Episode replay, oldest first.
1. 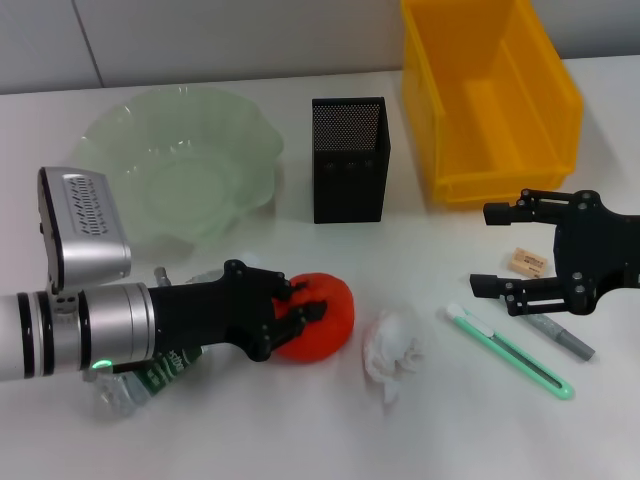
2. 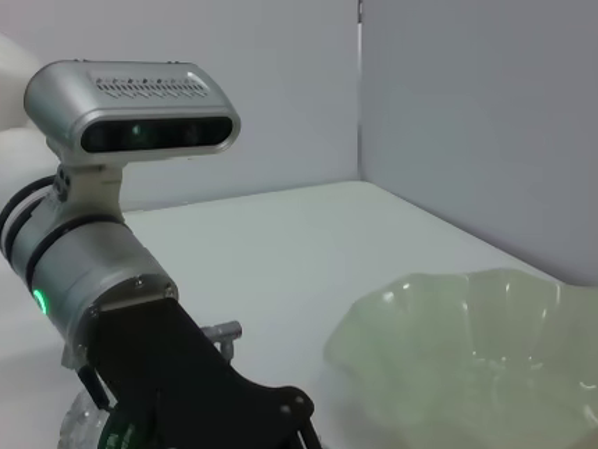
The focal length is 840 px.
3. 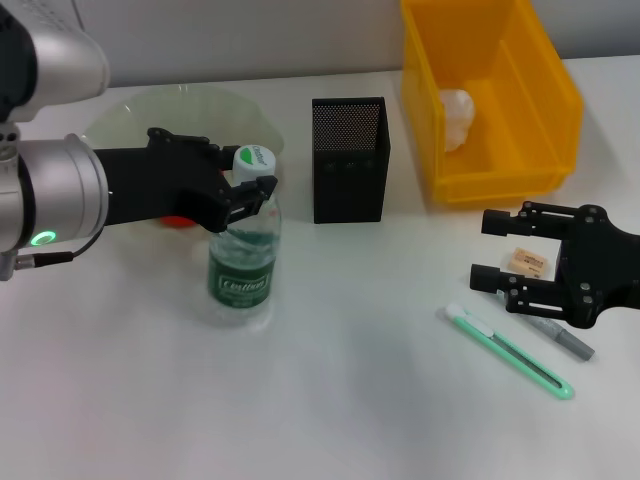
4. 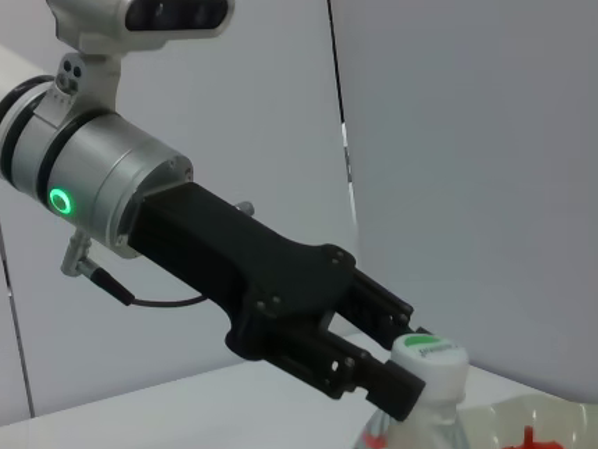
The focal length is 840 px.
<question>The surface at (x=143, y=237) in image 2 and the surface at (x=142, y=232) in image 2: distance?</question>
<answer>0.010 m</answer>
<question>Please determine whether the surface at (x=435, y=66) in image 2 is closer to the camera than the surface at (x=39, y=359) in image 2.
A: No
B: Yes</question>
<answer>A</answer>
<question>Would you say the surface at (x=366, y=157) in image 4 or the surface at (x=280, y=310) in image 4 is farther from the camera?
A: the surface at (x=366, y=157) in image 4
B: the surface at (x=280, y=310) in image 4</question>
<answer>A</answer>
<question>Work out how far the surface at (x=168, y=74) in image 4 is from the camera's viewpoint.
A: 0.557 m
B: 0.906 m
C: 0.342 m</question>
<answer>B</answer>
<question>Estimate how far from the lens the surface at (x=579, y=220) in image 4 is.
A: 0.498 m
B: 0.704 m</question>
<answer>B</answer>
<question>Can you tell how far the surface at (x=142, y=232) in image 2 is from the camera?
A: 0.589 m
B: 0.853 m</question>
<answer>B</answer>
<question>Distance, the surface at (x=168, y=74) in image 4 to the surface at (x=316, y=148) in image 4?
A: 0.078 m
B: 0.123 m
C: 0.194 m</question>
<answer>C</answer>
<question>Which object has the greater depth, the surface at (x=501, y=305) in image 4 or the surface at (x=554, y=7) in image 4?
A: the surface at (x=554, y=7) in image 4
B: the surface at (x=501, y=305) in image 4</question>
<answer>B</answer>
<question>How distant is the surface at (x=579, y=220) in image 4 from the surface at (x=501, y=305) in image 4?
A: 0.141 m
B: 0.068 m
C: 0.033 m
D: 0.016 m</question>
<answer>A</answer>
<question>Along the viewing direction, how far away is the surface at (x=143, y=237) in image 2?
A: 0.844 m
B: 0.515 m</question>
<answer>A</answer>
